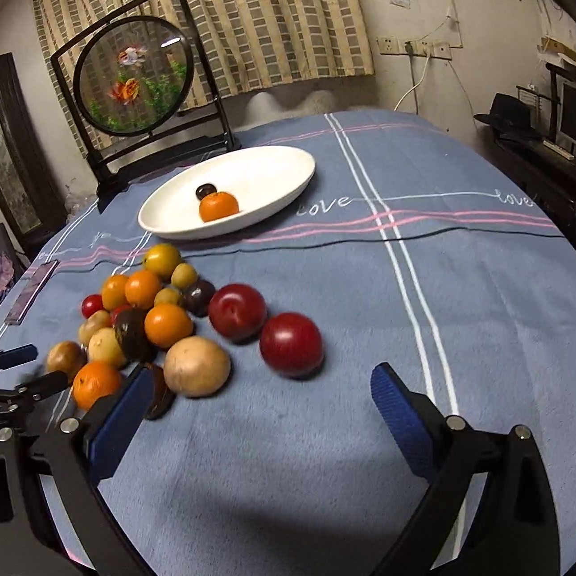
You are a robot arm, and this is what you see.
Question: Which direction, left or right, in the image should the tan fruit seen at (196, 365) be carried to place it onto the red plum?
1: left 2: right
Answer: 2

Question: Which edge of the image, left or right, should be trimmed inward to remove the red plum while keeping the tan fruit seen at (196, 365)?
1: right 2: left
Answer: 1

